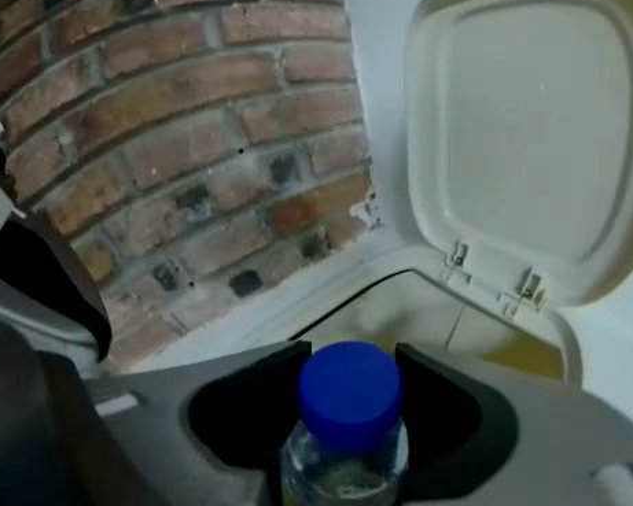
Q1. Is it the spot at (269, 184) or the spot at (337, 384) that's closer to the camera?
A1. The spot at (337, 384)

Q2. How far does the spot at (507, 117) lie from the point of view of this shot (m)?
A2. 0.087 m

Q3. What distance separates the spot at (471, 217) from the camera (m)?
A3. 0.145 m

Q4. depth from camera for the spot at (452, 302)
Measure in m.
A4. 0.217 m

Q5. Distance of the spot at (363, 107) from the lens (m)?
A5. 0.267 m

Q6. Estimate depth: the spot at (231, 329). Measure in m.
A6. 0.274 m

